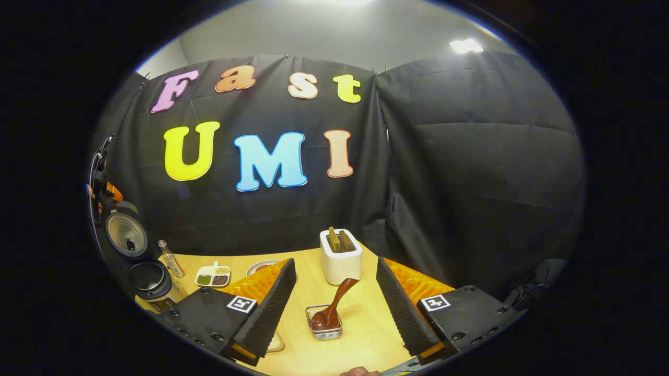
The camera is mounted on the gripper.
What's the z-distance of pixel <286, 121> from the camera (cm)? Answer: 79.4 cm
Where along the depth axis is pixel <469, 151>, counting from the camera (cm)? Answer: 59.2 cm
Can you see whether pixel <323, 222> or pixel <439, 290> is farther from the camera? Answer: pixel <323, 222>
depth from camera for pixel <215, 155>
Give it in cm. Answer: 63.9 cm
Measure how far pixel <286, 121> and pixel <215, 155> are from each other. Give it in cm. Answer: 42.4 cm
